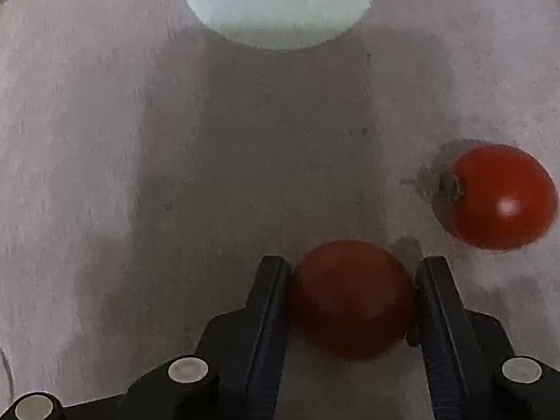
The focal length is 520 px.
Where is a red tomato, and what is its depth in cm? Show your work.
Location: (351, 309)
Edge pixels: (352, 239), (352, 361)
Size in pixels = 361 - 239 = 122 px
Real size ≈ 2.7 cm
Distance from the camera = focal length × real size / size in pixels = 520 × 2.7 / 122 = 11.5 cm
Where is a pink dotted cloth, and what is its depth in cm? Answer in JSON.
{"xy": [207, 101], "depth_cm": 14.7}
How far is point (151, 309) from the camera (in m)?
0.120
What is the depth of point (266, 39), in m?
0.158
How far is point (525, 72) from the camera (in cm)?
16.1
